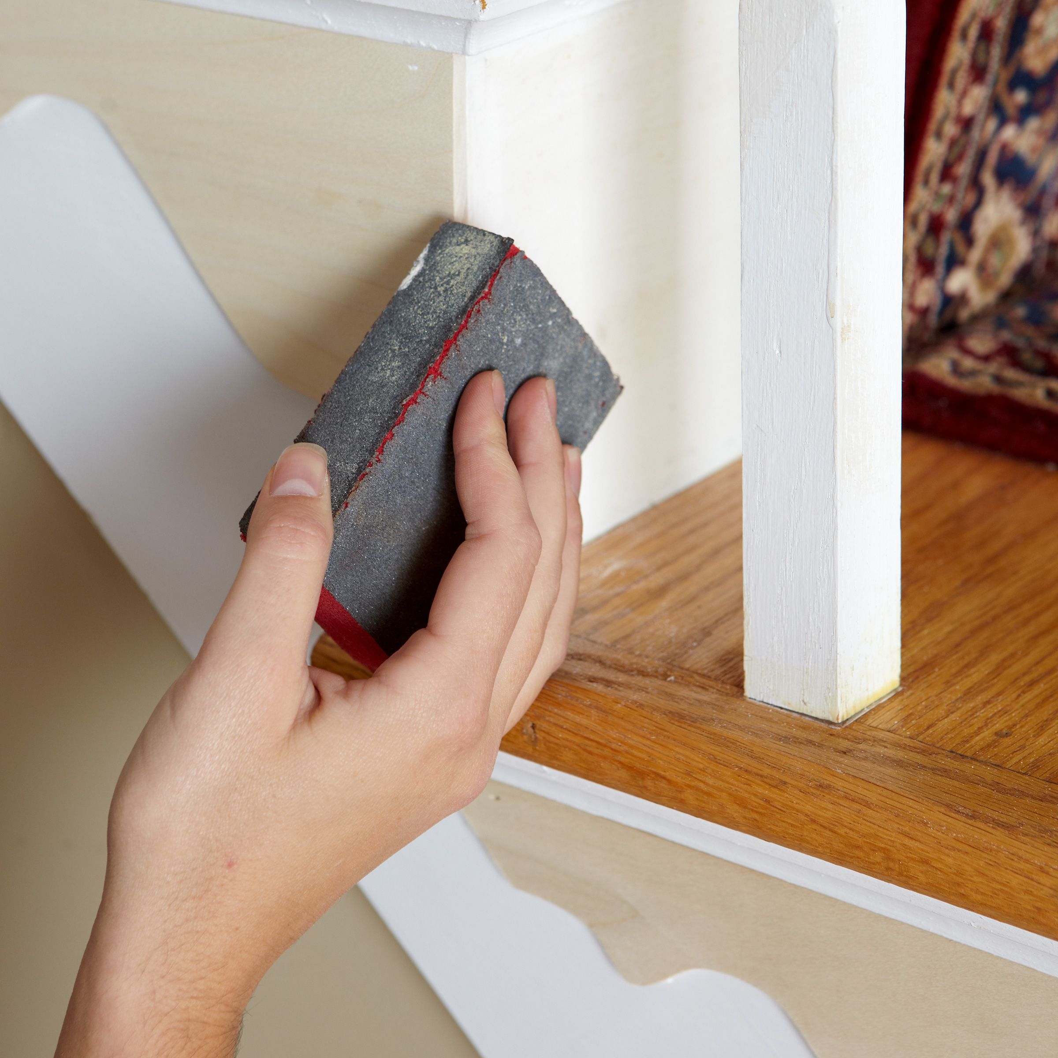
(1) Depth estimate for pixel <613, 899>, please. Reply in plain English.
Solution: Looks like 0.526 meters.
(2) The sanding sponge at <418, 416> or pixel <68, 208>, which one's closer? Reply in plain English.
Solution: The sanding sponge at <418, 416> is closest.
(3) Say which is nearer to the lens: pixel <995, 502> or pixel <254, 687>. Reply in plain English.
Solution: Closer: pixel <254, 687>
